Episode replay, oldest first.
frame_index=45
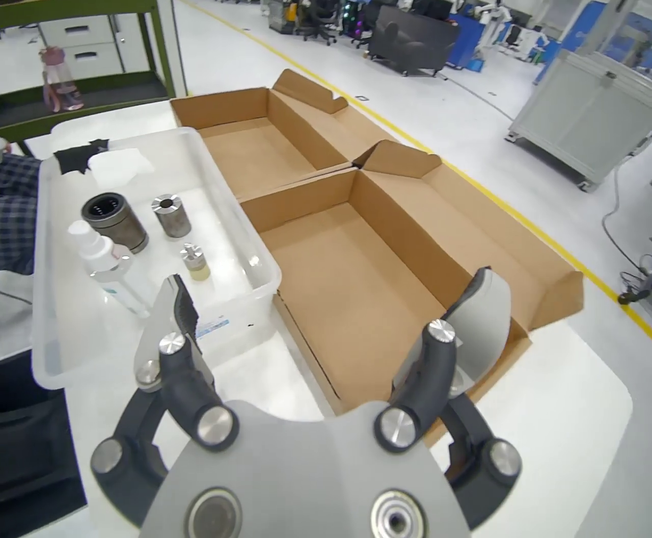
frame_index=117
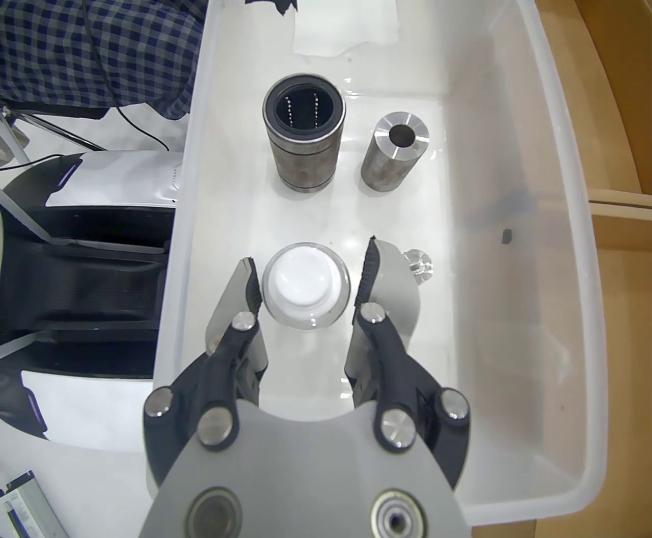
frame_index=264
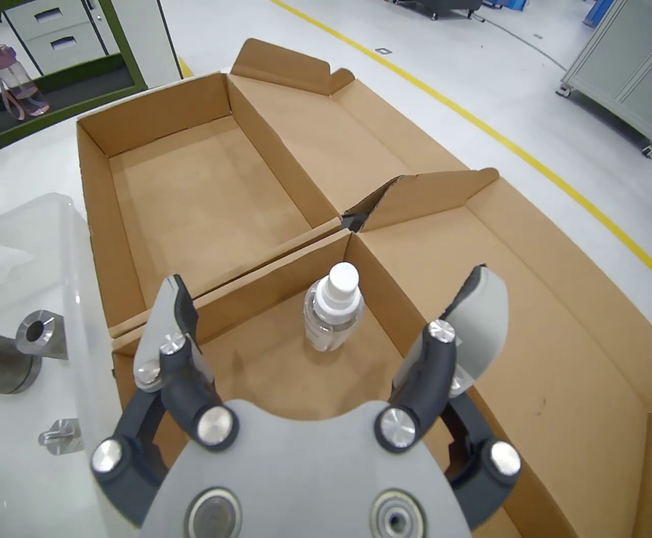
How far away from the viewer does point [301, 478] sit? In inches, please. 1.9 inches
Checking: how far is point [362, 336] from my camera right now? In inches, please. 9.6 inches
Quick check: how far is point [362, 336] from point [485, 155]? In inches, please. 63.7 inches
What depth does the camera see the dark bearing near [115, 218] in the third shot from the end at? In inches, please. 11.3 inches
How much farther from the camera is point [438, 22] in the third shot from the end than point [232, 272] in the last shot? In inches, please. 108.3 inches
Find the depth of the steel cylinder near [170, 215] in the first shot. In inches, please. 12.8 inches
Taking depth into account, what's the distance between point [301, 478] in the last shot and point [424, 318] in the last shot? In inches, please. 6.3 inches
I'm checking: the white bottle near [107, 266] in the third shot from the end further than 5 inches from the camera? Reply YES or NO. YES
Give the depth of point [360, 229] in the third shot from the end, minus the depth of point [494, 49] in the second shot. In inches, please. 10.0 inches
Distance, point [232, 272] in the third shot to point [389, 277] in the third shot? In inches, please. 5.2 inches
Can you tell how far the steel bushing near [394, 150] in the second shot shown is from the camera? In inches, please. 6.5 inches
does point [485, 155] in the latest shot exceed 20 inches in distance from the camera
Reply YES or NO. YES
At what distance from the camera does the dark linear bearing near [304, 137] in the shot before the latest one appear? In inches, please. 5.7 inches
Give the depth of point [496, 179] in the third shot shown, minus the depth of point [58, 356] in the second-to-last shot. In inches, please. -5.0 inches
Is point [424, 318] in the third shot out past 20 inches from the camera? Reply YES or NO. NO
